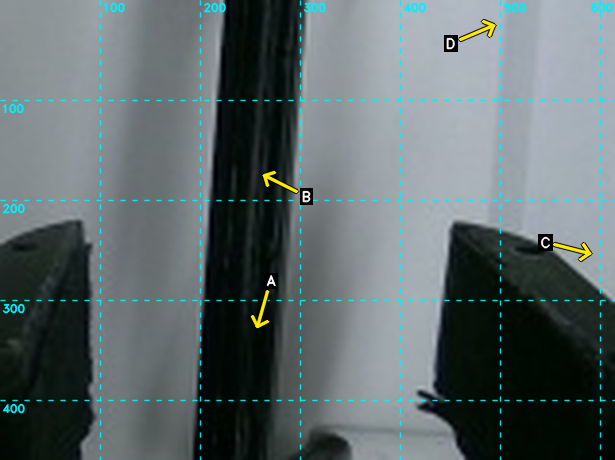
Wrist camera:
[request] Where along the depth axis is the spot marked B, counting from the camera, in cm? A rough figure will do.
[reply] Roughly 11 cm.
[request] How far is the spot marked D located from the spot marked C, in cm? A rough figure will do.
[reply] 5 cm
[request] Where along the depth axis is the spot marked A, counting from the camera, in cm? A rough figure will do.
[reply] The camera is 11 cm from the spot marked A.
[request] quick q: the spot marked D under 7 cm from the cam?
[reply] Nope
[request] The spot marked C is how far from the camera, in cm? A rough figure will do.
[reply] Around 17 cm.
